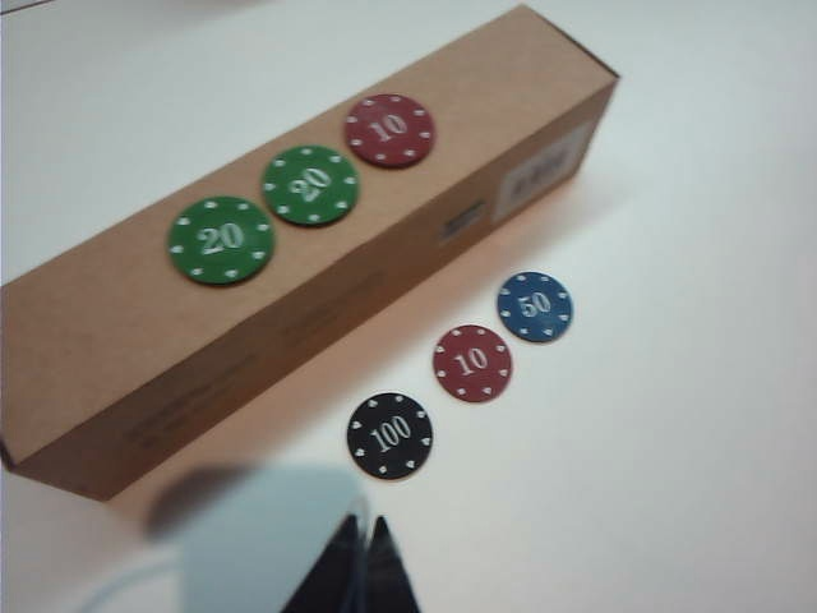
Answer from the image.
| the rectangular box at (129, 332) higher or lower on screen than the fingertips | Higher. |
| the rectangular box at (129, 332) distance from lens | 8 in. |
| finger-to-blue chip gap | 8 in. |
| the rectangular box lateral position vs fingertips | 4 in to the left. |
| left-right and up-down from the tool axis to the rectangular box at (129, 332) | 4 in to the left, 1 in down. |
